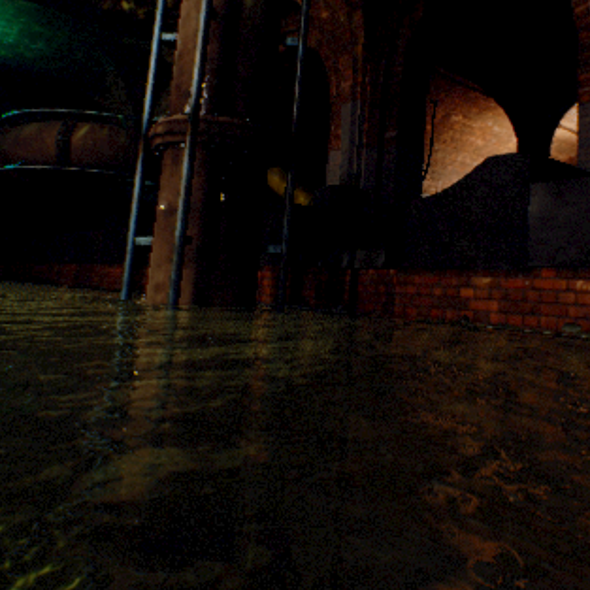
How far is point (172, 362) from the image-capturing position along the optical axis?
5.38 meters

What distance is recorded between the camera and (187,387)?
5629 mm

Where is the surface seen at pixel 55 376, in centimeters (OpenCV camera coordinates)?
(-516, 163, 1482)

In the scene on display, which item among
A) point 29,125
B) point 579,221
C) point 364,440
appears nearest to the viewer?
point 579,221

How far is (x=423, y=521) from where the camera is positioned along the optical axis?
5637mm

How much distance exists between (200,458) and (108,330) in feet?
24.0

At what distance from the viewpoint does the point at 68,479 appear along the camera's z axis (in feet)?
39.7

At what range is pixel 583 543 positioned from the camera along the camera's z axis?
4372 mm

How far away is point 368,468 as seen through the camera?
21.4 ft

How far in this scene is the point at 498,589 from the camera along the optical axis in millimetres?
4966

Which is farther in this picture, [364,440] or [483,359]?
[364,440]

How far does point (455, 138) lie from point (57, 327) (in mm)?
11927

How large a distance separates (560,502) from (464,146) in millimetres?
15310

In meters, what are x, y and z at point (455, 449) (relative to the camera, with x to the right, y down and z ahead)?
(1.42, 1.30, 5.35)

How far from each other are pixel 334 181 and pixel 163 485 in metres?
6.20

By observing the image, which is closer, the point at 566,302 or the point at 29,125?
the point at 566,302

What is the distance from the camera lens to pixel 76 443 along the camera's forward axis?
521 inches

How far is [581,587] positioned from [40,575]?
7.47 meters

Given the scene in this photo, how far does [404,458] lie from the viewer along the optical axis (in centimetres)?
585

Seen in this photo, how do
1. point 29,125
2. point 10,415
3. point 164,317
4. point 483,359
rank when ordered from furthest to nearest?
1. point 10,415
2. point 29,125
3. point 164,317
4. point 483,359

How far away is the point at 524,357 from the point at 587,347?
21.6 inches

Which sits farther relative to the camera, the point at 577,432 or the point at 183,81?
the point at 183,81

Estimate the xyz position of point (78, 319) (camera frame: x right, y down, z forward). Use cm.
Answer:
(-450, 38, 1396)
